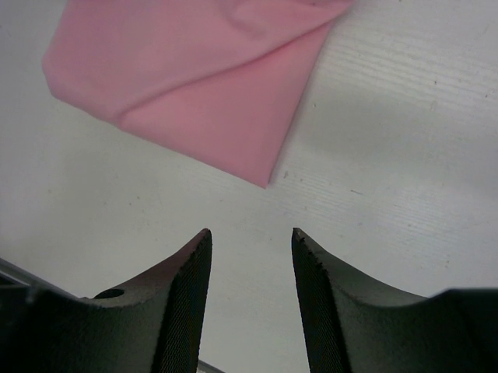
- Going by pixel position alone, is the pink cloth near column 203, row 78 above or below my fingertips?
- above
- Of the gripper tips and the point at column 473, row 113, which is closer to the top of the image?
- the point at column 473, row 113
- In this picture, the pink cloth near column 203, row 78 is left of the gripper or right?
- left
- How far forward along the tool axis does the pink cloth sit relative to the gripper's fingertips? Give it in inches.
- 6.5 in
